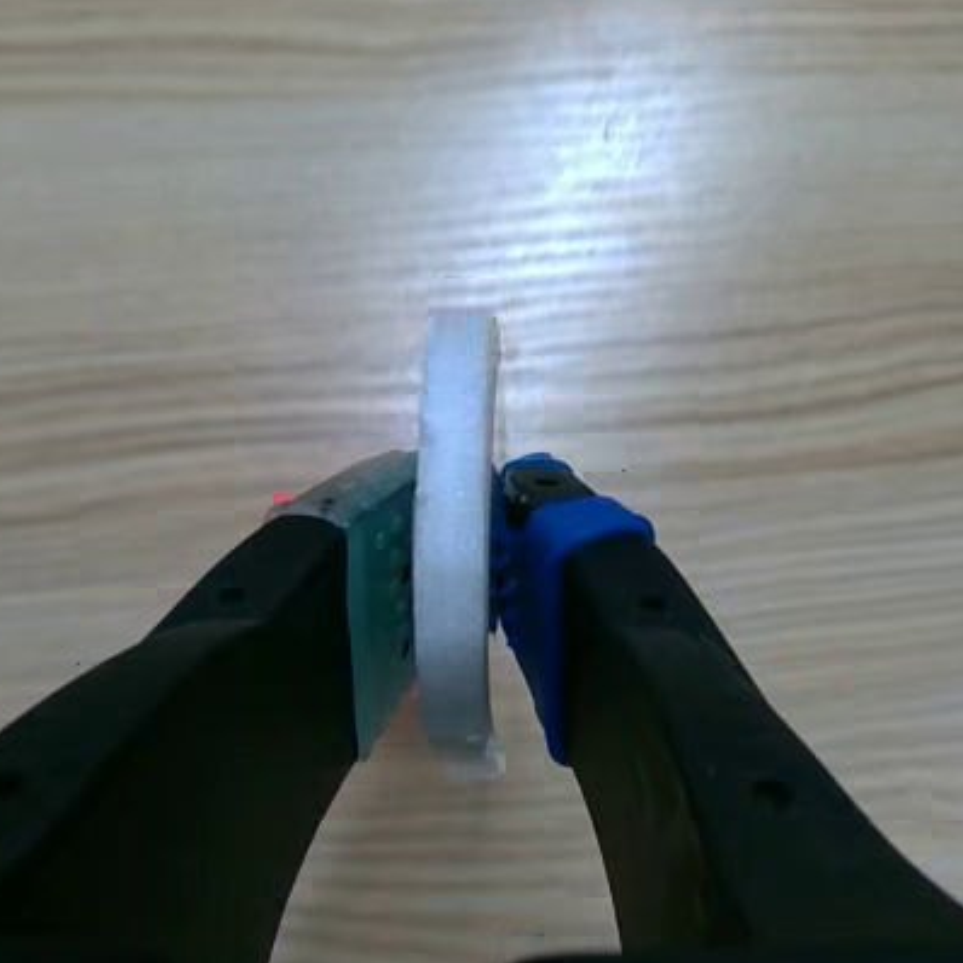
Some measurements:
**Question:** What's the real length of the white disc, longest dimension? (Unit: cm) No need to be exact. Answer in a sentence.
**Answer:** I'd guess 5 cm.

